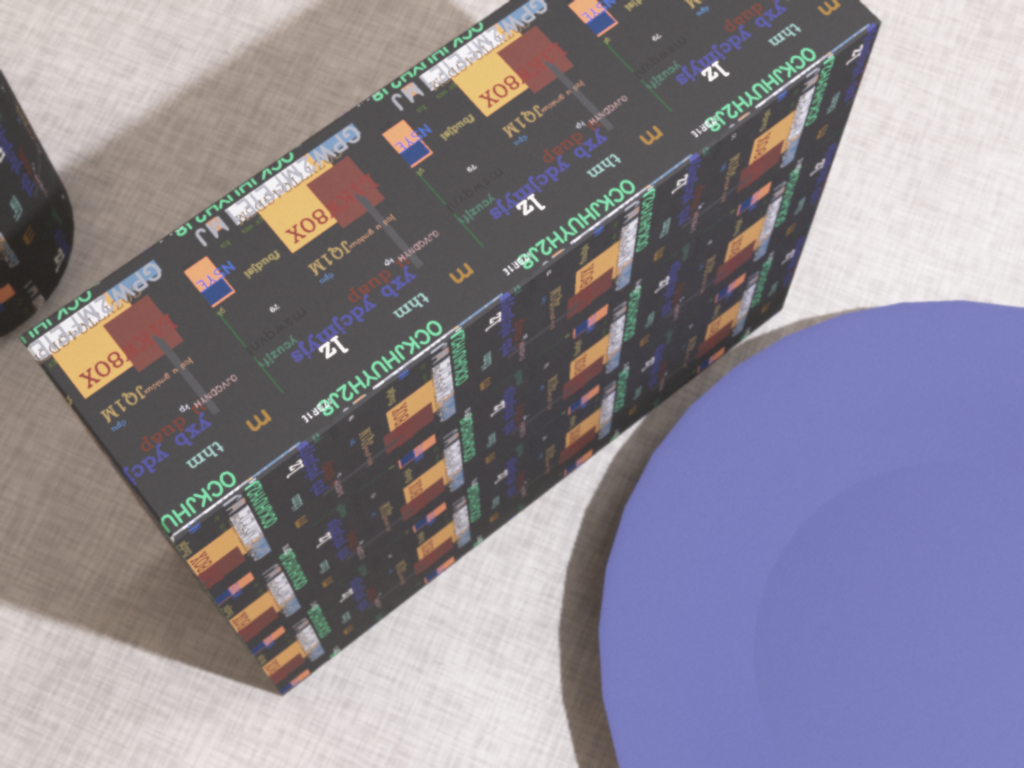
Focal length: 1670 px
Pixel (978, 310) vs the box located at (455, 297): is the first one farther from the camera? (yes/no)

Yes

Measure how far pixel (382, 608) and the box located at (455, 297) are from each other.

160mm

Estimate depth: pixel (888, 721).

492mm

